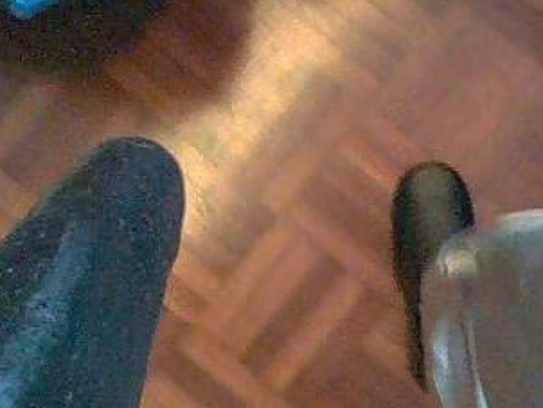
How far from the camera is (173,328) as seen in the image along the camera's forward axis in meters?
0.67

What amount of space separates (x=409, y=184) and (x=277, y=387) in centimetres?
21.3

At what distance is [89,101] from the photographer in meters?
0.66

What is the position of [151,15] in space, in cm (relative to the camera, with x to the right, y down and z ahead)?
(-10.6, -16.9, 65.1)

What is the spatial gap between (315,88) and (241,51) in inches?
2.92

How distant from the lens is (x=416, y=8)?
0.62m

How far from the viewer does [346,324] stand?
25.40 inches

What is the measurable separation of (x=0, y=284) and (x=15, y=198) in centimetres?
64.3

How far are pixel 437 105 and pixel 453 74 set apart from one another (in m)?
0.03

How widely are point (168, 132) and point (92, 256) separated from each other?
593 mm

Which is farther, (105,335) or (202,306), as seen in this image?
(202,306)

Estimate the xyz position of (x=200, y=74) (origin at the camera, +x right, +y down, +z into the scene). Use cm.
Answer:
(-6.3, -11.6, 65.0)

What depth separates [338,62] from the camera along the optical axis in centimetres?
63.4

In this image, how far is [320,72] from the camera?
0.64 m

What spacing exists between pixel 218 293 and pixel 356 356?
0.440ft

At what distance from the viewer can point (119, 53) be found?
0.66 meters

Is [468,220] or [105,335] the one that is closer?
[105,335]

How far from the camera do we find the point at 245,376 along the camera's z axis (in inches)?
25.93

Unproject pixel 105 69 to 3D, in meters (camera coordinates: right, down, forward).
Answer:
(-0.147, -0.121, 0.660)

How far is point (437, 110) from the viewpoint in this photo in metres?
0.62
